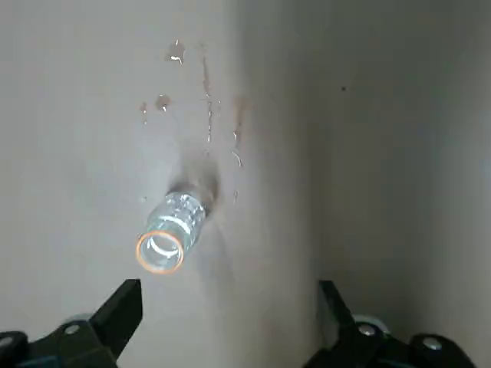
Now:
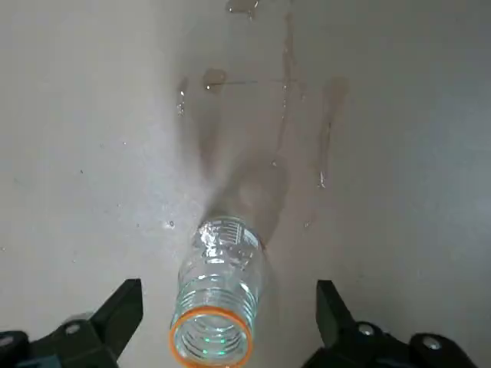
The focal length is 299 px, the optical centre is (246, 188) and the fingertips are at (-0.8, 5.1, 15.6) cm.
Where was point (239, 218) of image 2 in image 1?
[190, 192]
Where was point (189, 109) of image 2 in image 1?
[149, 121]
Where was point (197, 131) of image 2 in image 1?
[156, 135]
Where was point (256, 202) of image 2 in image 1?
[200, 180]
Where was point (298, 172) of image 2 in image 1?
[224, 157]
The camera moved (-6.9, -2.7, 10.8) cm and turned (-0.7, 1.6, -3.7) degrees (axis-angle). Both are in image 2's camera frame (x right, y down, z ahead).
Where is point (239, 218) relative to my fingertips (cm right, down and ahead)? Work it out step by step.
Same point in image 1: (190, 192)
Lens distortion: small
With the camera's turn undone = (190, 192) rotated by (0.7, -1.6, 3.7) degrees = (181, 184)
Disparity in x = 181 − 239 = -58 px
Pixels from centre = 181 − 246 = -65 px
Depth = (focal length × move right − pixels from centre × move ahead) / disparity = (299 × (-6.9) − (-65) × 10.8) / (-58) = (-2063.1 − (-702)) / (-58) = -1361.1 / (-58) = 23.5 cm
Right of the camera = (x − centre x) × depth / focal length = (239 − 246) × 23.5 / 299 = -0.6 cm
Down from the camera = (y − centre y) × depth / focal length = (218 − 188) × 23.5 / 299 = 2.4 cm
From the fingertips = (right, down, depth) − fingertips = (-0.6, 2.4, 23.5) − (-0.8, 5.1, 15.6) = (0.2, -2.7, 7.9) cm
Between the fingers? no
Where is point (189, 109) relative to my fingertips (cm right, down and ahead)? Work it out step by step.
Same point in image 1: (149, 121)
Lens distortion: small
With the camera's turn undone = (149, 121) rotated by (0.7, -1.6, 3.7) degrees = (144, 110)
Disparity in x = 144 − 189 = -45 px
Pixels from centre = 144 − 246 = -102 px
Depth = (focal length × move right − pixels from centre × move ahead) / disparity = (299 × (-6.9) − (-102) × 10.8) / (-45) = (-2063.1 − (-1101.6)) / (-45) = -961.5 / (-45) = 21.4 cm
Right of the camera = (x − centre x) × depth / focal length = (189 − 246) × 21.4 / 299 = -4.1 cm
Down from the camera = (y − centre y) × depth / focal length = (109 − 188) × 21.4 / 299 = -5.7 cm
From the fingertips = (right, down, depth) − fingertips = (-4.1, -5.7, 21.4) − (-0.8, 5.1, 15.6) = (-3.3, -10.8, 5.8) cm
Between the fingers? no
